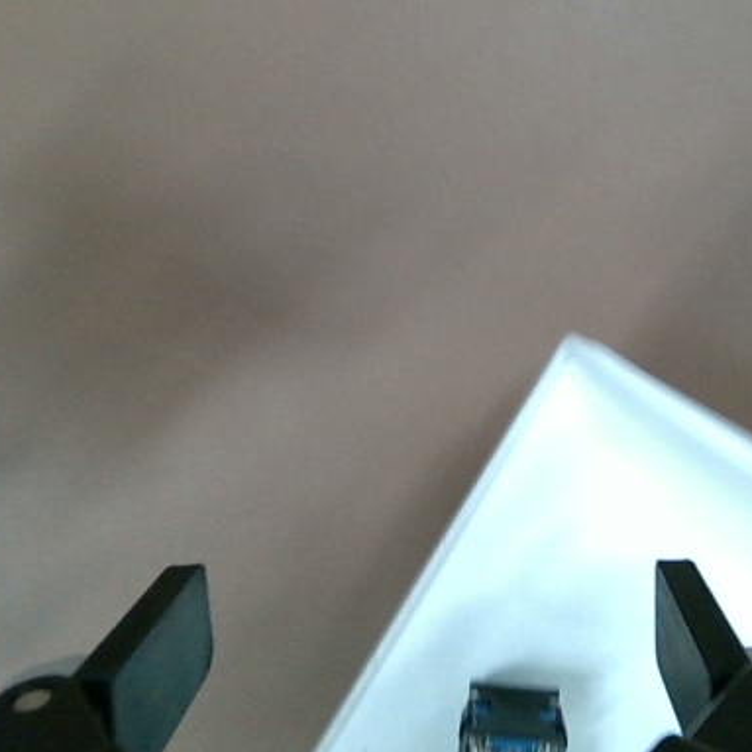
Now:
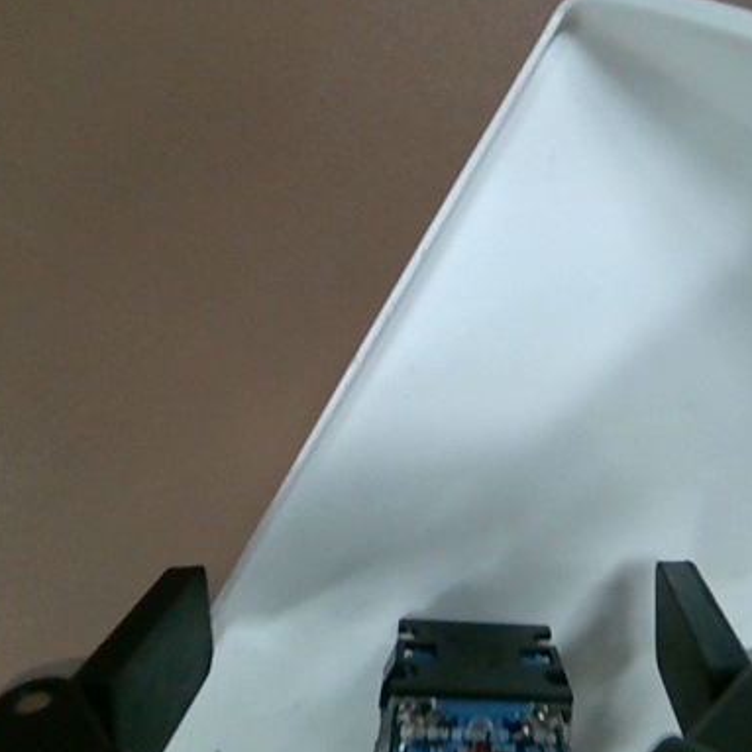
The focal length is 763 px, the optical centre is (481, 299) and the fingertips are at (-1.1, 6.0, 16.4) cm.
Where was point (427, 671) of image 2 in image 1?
[485, 718]
